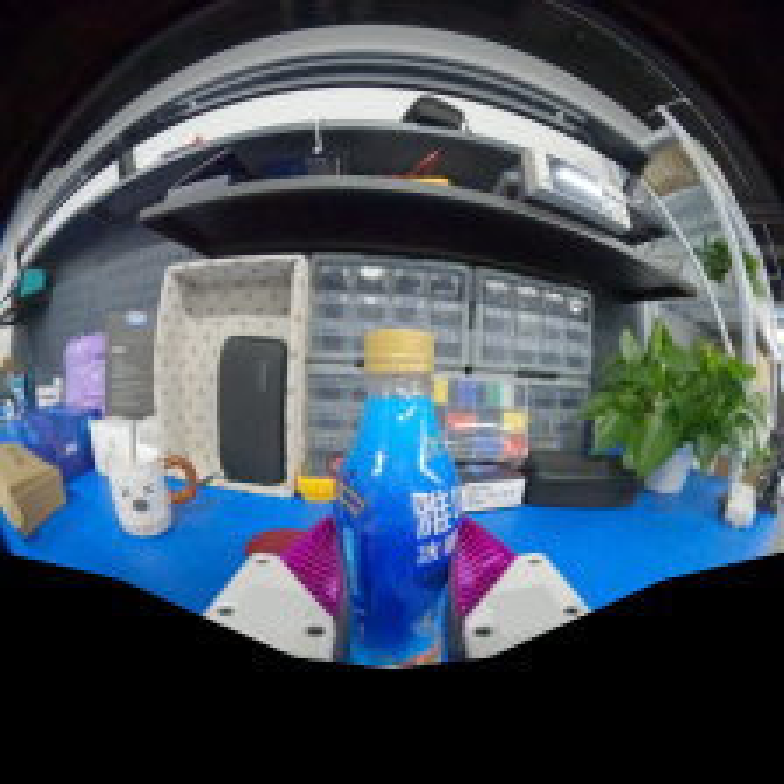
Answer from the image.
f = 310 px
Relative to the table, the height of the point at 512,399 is 0.15 m.
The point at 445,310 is 0.29 m above the table.
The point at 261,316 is 0.27 m above the table.
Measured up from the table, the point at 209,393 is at 0.14 m.
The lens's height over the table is 0.20 m.
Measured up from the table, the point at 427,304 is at 0.30 m.
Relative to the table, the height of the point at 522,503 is 0.00 m.
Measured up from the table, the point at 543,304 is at 0.33 m.
